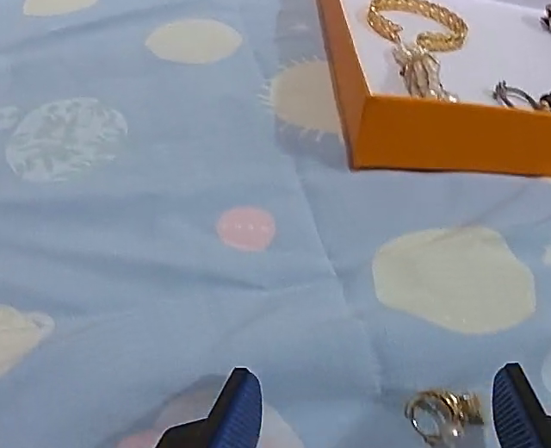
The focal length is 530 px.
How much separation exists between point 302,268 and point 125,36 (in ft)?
0.56

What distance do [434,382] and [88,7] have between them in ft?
0.91

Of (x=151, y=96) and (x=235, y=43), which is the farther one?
(x=235, y=43)

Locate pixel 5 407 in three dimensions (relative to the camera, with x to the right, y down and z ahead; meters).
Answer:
(-0.076, 0.048, 0.126)

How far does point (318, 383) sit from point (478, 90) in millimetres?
178

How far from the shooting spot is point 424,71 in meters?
0.23

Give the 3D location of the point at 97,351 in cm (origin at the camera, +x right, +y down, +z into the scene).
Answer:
(-5.1, 3.5, 14.0)

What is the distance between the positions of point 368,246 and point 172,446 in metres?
0.10

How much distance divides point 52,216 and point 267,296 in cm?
8.1

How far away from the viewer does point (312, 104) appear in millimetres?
223

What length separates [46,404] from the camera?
5.03 inches

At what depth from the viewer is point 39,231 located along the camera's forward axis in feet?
0.55

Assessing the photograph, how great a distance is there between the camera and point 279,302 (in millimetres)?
154

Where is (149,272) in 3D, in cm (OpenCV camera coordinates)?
(-3.9, 1.5, 15.9)

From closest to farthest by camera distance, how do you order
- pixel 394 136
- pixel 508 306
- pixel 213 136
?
pixel 508 306 → pixel 394 136 → pixel 213 136

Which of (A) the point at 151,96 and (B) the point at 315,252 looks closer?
(B) the point at 315,252

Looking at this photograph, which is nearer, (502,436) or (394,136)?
(502,436)

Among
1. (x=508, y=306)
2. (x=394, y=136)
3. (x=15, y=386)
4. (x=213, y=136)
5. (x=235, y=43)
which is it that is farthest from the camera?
(x=235, y=43)

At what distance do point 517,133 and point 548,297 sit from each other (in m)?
0.07

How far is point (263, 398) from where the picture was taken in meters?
0.13

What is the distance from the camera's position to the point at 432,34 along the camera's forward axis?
265mm

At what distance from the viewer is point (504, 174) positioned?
0.20 metres

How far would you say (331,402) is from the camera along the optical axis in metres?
0.13
